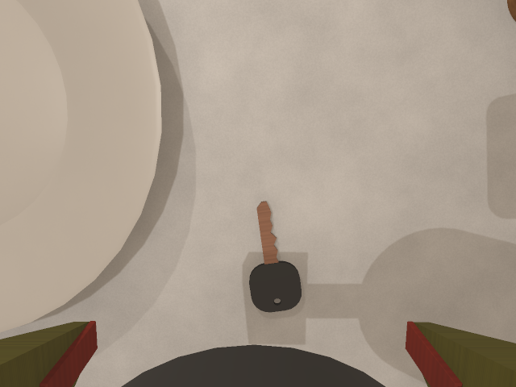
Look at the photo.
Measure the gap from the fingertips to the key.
10.6 cm.
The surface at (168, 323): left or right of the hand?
Left.
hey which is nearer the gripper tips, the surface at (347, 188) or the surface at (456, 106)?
The surface at (347, 188).
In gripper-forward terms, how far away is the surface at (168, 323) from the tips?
10.8 cm.
